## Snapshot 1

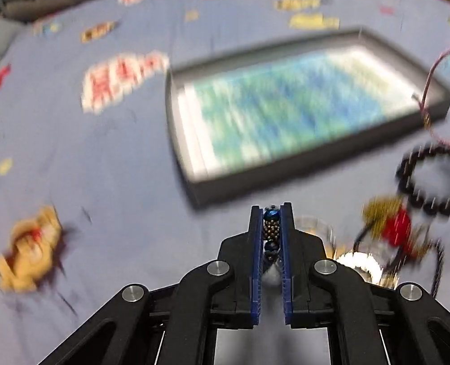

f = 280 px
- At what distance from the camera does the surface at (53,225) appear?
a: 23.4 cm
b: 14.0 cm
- a
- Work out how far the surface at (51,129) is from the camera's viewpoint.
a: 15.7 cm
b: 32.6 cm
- b
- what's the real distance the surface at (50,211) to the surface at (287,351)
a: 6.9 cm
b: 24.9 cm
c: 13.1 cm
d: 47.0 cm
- b
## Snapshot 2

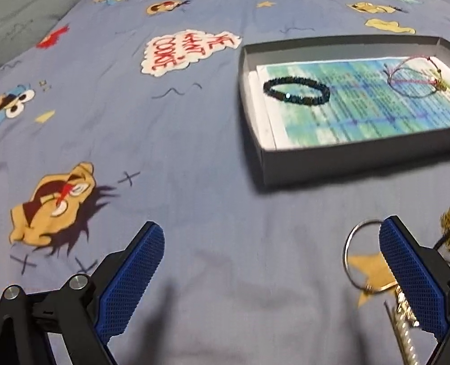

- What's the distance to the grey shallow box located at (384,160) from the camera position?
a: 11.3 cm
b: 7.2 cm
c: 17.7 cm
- c
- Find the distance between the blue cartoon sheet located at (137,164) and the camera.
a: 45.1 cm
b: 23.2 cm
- b
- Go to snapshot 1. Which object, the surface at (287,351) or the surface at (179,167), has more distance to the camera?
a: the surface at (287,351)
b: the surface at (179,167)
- b
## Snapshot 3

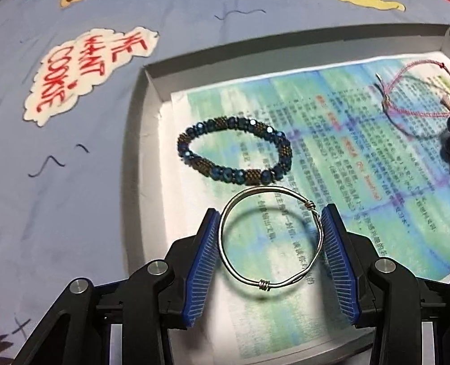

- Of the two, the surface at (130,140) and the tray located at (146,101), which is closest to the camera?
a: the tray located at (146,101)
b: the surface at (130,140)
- b
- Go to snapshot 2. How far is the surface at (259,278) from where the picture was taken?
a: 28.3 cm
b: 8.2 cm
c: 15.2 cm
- c
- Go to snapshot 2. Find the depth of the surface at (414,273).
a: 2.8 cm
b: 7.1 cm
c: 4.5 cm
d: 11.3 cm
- b
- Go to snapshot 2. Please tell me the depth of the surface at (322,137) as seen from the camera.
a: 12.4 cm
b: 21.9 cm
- b
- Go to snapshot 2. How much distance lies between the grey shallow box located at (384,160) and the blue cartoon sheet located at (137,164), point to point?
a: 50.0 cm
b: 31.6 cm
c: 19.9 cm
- c
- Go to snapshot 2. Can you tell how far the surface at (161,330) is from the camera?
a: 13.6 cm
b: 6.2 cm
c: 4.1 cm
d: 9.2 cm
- a
